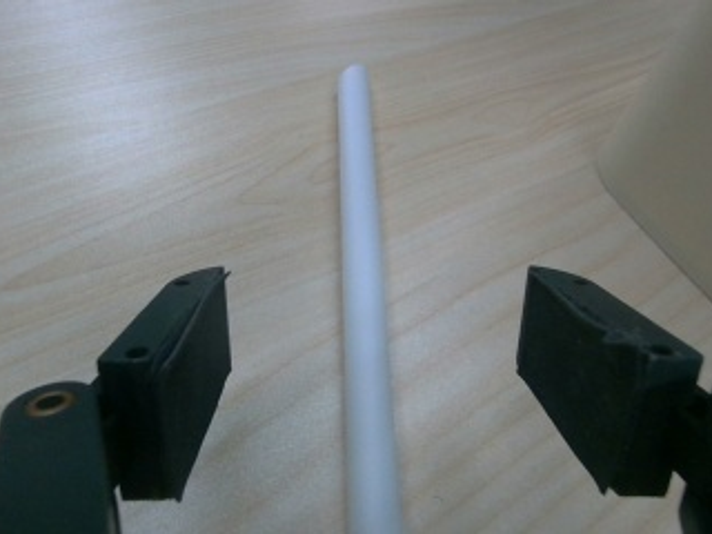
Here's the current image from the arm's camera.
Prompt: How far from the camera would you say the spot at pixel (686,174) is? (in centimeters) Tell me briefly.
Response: About 15.2 centimeters.

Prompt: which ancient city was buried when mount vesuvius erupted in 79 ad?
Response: pompeii

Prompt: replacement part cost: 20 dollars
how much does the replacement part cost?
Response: the replacement part costs 20 dollars.

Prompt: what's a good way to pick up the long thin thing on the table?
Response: grip it gently around the middle

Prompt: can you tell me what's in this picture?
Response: a long white rod lies on a light wood-grain surface between two dark gripper fingers, with a smooth beige object off to the right.

